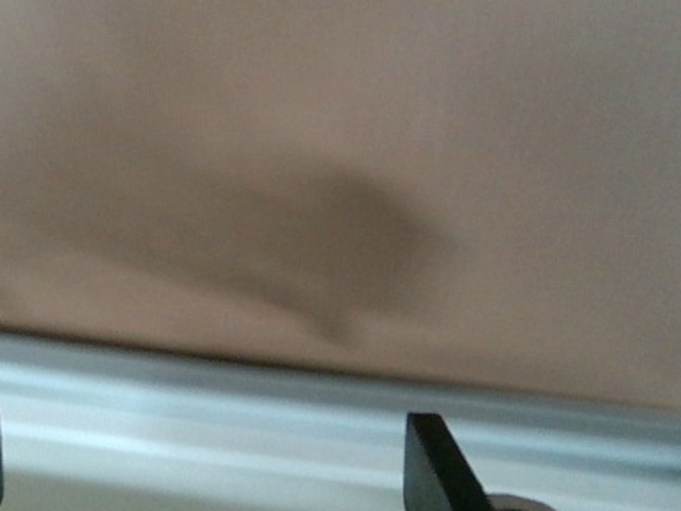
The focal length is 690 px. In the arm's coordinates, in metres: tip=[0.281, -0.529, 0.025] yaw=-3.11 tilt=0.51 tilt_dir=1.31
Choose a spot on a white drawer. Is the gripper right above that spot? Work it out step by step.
White drawer: pixel (259, 388)
Where the gripper would land: (229, 339)
Offset right in the image ~ 0.010 m
Offset up in the image ~ -0.007 m
Image right, in the arm's axes = (cos(yaw), sin(yaw)) = (cos(-3.11), sin(-3.11)) = (-1.000, -0.032)
Image up, in the arm's axes = (-sin(yaw), cos(yaw)) = (0.032, -1.000)
Move = offset right * image right + offset up * image up = 0.010 * (-1.000, -0.032) + (-0.007) * (0.032, -1.000) = (-0.010, 0.007) m
Target = tip + move = (0.281, -0.529) + (-0.010, 0.007) = (0.271, -0.522) m
Length of the move = sqrt((-0.010)**2 + 0.007**2) = 0.012 m
Lined up (within 0.02 m)? 0.012 < 0.02, so yes
